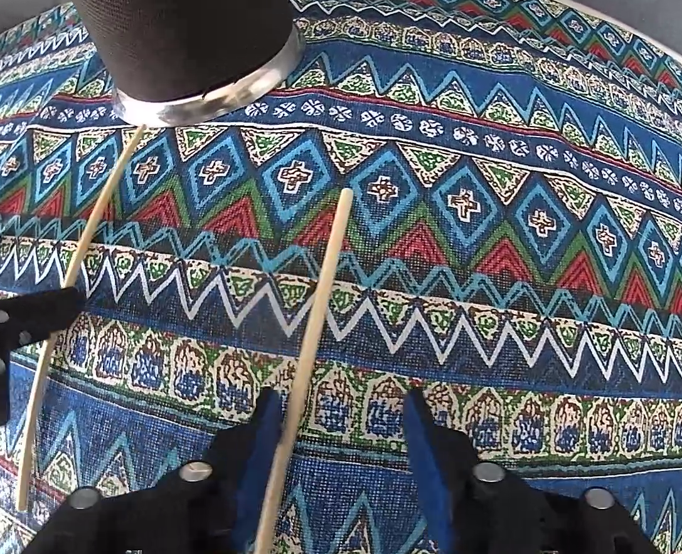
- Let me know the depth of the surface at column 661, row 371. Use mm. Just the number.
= 131
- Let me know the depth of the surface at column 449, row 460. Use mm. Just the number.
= 79
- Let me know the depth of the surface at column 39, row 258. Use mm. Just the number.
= 152
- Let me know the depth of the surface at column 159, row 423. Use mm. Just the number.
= 125
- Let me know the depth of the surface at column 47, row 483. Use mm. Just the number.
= 111
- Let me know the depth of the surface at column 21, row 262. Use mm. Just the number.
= 151
